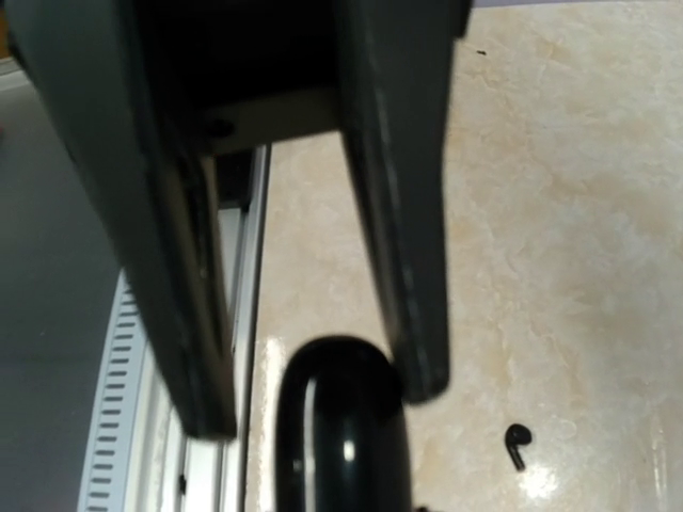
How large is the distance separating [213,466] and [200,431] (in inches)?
12.87

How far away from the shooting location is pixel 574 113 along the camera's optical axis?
495 mm

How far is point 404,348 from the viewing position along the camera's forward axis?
8.2 cm

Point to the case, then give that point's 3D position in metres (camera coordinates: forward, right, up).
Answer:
[344,427], at (0.083, 0.001, -0.027)

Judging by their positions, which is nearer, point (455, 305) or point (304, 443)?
point (304, 443)

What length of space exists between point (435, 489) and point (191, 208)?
0.997 ft

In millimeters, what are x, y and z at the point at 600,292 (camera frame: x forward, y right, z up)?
(395, 204, -28)

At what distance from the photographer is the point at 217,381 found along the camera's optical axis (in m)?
0.083

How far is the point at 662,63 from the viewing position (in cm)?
51.7

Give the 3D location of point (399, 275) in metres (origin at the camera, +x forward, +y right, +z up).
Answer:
(0.080, 0.009, -0.003)

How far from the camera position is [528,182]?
1.510 ft

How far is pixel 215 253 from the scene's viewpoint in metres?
0.112

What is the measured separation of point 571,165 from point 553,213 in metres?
0.058

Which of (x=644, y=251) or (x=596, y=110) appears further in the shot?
(x=596, y=110)

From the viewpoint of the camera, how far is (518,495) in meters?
0.331

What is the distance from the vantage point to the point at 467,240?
439mm

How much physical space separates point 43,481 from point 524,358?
0.383 meters

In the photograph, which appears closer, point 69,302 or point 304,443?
point 304,443
